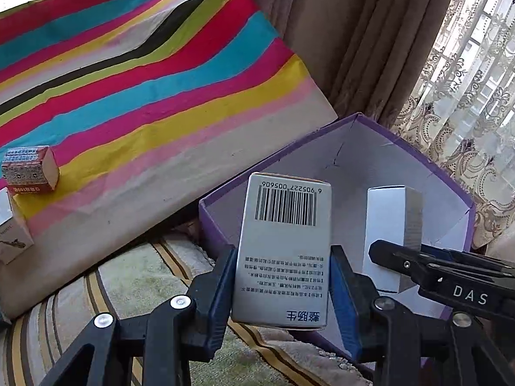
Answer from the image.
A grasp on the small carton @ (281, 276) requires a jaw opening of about 3.7cm.
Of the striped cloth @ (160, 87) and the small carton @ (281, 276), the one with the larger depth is the striped cloth.
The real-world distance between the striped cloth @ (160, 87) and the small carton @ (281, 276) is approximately 34.5cm.
